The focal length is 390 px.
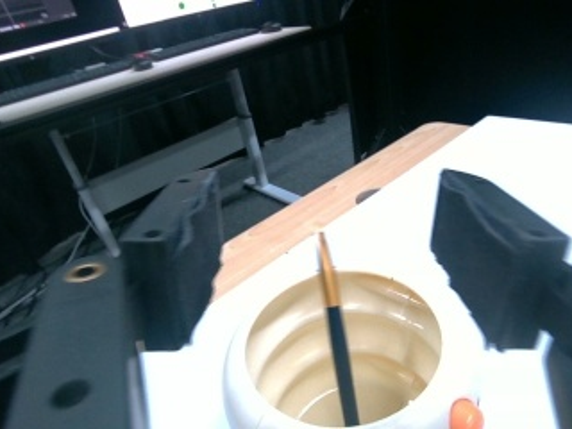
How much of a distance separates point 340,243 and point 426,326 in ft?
0.683

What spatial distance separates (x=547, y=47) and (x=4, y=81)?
1611 millimetres

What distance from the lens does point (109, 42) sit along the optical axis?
142.9 centimetres

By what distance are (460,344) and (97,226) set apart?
5.368 ft

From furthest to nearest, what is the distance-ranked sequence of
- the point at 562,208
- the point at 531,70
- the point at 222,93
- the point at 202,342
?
the point at 222,93 > the point at 531,70 > the point at 562,208 > the point at 202,342

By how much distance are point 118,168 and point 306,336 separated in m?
1.620

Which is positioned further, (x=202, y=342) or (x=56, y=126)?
(x=56, y=126)

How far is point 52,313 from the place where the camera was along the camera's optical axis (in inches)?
2.72

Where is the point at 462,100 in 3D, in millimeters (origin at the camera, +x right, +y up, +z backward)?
(580, 374, -1250)

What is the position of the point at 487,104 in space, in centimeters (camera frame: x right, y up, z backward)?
(62.4, 34.1, -117.2)

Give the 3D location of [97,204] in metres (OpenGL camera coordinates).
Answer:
(-0.759, 0.040, -1.593)

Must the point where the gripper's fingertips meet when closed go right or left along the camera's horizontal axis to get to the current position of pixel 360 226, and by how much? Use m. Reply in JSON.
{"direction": "right", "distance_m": 0.062}

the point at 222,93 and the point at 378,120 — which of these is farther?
the point at 222,93

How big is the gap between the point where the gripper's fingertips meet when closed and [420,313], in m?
0.086

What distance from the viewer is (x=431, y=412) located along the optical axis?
125 mm

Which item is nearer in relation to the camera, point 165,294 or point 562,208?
point 165,294

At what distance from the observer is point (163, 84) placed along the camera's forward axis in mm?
1033

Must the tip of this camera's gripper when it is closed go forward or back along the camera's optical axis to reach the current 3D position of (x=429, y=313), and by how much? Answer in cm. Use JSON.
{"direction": "forward", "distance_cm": 5.0}

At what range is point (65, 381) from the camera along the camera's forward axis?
5.7 centimetres

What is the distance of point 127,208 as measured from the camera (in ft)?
6.683

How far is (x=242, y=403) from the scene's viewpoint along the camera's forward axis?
0.144 metres

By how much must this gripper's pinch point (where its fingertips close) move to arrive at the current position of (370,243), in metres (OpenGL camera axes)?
(0.067, -0.026, -0.256)

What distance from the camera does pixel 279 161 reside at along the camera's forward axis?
231.2 cm

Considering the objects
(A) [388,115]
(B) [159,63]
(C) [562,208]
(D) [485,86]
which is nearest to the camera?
(C) [562,208]

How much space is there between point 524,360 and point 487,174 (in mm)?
253

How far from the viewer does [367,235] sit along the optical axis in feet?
1.252

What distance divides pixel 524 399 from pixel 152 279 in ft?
0.752
